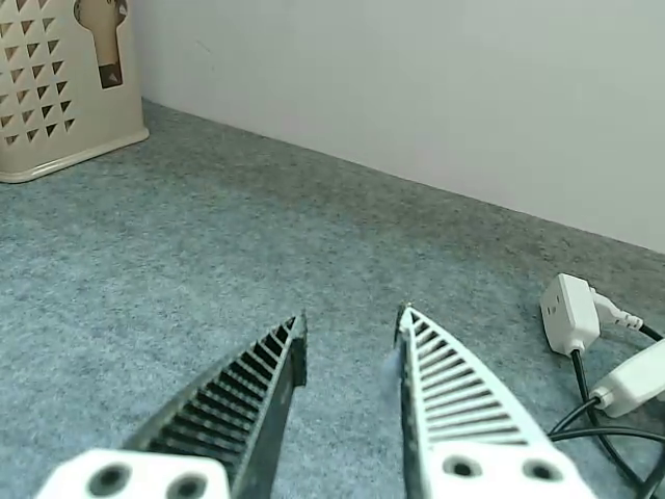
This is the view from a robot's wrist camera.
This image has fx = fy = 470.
Q1. Which lies at a shorter distance from the camera: the beige perforated basket seen at (56,87) or pixel (628,337)?
A1. Of the beige perforated basket seen at (56,87) and pixel (628,337), nearest the camera position is pixel (628,337).

Q2. Estimate the camera's range to pixel (447,304). In cm, please.
A2. The distance from the camera to pixel (447,304) is 32.9 cm.

Q3. Straight-line distance, the beige perforated basket seen at (56,87) to pixel (333,415), in cm?
A3. The distance separating the beige perforated basket seen at (56,87) and pixel (333,415) is roughly 34.1 cm.

Q4. Hey, which is nearer the camera, pixel (484,25) or pixel (262,139)?
A4. Out of pixel (484,25) and pixel (262,139), closest to the camera is pixel (484,25).

Q5. How much is the distance from pixel (628,337) to pixel (447,304), in cm?
A5. The distance from pixel (628,337) to pixel (447,304) is 12.0 cm.

Q6. What distance separates pixel (333,415) from the camera, in cm?
A6. Pixel (333,415) sits 24.6 cm from the camera.

